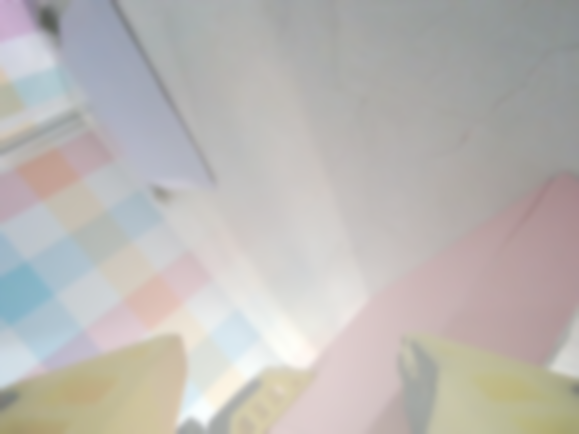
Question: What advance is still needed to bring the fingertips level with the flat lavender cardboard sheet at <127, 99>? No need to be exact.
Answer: Looks like 38 centimetres.

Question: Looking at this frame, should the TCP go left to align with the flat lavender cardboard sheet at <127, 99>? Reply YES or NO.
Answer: YES

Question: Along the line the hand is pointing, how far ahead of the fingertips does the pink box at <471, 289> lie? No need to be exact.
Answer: Approximately 3 centimetres.

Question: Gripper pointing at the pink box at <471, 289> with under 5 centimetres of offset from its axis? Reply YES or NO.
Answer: NO

